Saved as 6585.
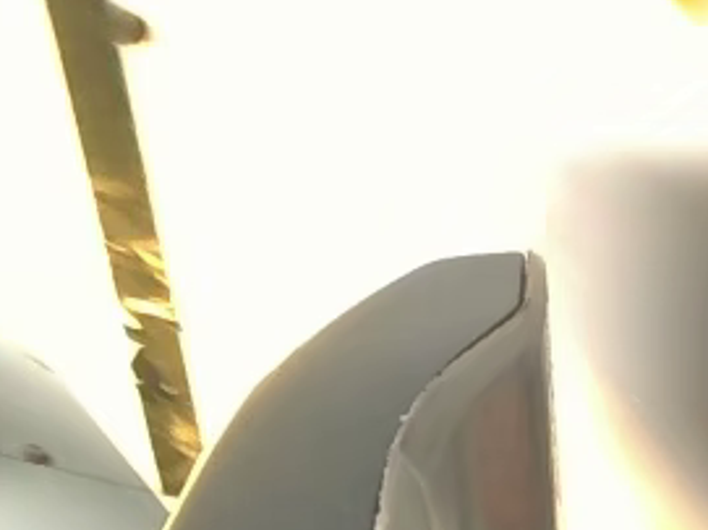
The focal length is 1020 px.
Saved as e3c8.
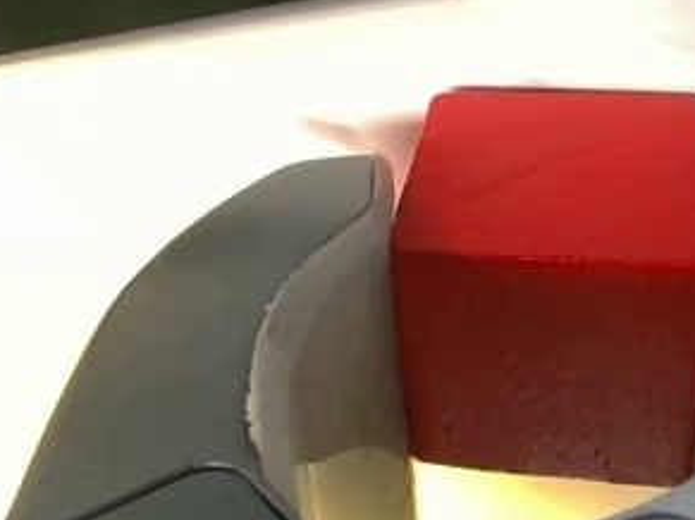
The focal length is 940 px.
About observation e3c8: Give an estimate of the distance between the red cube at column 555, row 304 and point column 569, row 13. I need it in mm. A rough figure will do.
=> around 47 mm
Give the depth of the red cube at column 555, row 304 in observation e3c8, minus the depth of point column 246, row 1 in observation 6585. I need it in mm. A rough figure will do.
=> -104 mm
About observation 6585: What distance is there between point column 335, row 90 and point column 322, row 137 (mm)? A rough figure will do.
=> around 12 mm
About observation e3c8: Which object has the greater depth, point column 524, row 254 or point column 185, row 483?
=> point column 524, row 254
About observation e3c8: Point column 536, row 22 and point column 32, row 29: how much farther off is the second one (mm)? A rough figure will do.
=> around 29 mm
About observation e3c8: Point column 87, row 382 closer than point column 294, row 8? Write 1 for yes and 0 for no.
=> 1
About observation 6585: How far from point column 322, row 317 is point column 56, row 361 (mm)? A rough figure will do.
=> around 87 mm
